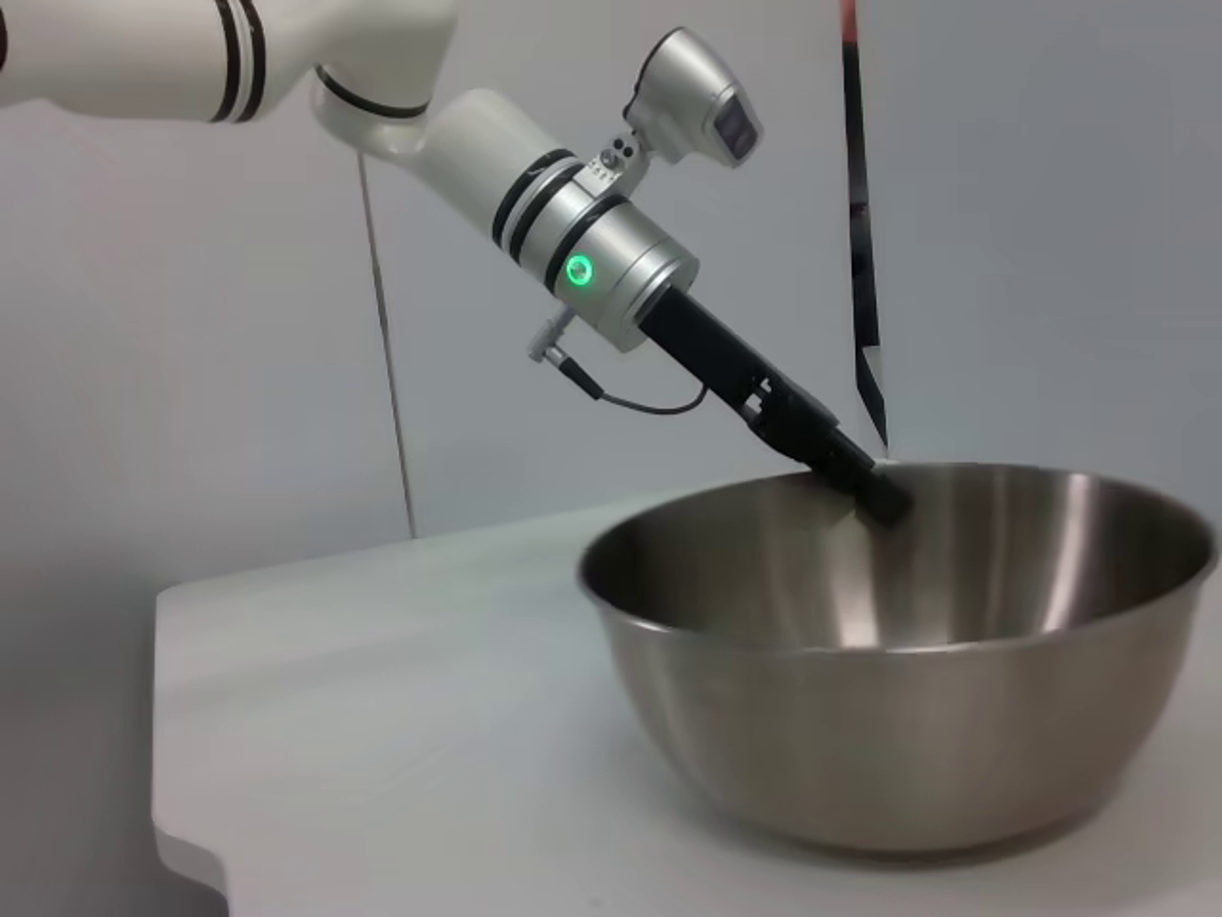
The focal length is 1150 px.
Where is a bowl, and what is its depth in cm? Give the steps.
Pixel: (944, 682)
Edge pixels: (615, 660), (1180, 660)
Apparent size = 1180 − 615 = 565 px
Real size ≈ 18.8 cm
Depth = focal length × real size / apparent size = 1150 × 18.8 / 565 = 38.3 cm
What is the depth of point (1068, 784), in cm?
37.7
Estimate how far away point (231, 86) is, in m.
0.48
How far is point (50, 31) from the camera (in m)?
0.42
